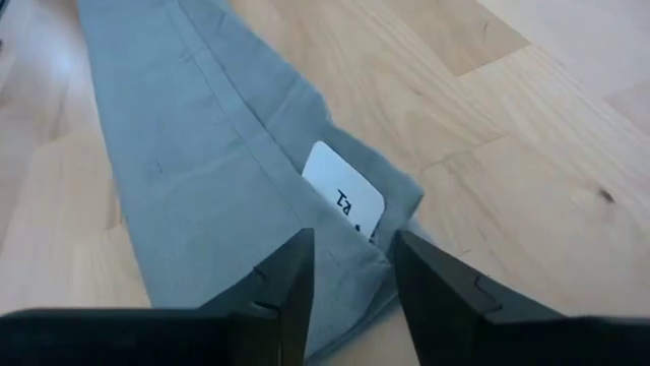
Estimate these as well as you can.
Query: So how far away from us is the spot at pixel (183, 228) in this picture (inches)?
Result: 6.8
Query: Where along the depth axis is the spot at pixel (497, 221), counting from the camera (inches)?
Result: 5.4
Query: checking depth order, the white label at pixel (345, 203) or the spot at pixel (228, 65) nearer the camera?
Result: white label at pixel (345, 203)
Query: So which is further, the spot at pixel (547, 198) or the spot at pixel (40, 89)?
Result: spot at pixel (40, 89)
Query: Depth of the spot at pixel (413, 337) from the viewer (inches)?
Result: 3.5
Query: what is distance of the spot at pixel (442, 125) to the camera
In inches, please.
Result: 6.6
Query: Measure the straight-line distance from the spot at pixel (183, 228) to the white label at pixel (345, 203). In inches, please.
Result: 3.4
